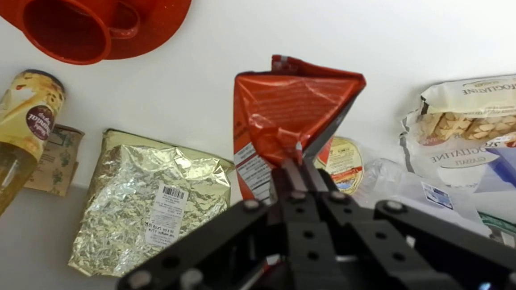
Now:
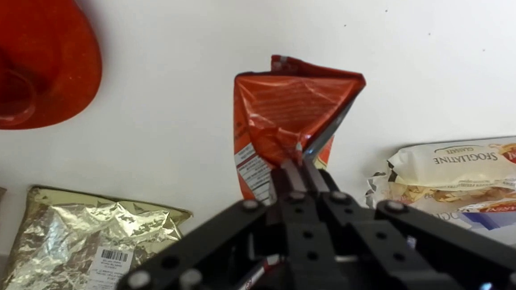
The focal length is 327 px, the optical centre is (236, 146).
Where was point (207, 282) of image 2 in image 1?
on the gripper
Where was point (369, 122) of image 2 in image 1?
[403, 56]
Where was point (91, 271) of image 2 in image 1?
[155, 203]
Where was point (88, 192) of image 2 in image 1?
[152, 138]
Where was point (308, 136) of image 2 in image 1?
moved
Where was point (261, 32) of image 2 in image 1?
out of view
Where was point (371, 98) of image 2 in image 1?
[405, 29]
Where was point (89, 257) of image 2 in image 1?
[153, 191]
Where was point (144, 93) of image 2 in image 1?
[216, 25]
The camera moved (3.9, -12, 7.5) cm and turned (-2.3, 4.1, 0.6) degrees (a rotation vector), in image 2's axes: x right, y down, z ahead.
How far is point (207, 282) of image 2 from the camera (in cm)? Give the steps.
Same point in image 1: it moves with the camera, so can't triangulate
Depth by eye ≈ 9.5 cm
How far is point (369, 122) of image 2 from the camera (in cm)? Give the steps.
Same point in image 1: (403, 56)
Lens distortion: small
With the camera's turn undone = (403, 56) rotated by (2.3, -4.1, -0.6) degrees = (375, 43)
Parallax in y = 43 − 122 = -79 px
Pixels from centre = 43 − 146 = -103 px
Depth = (focal length × move down − pixels from centre × move ahead) ÷ parallax = (327 × (-12) − (-103) × 7.5) ÷ (-79) = (-3924 − (-772.5)) ÷ (-79) = -3151.5 ÷ (-79) = 39.9 cm
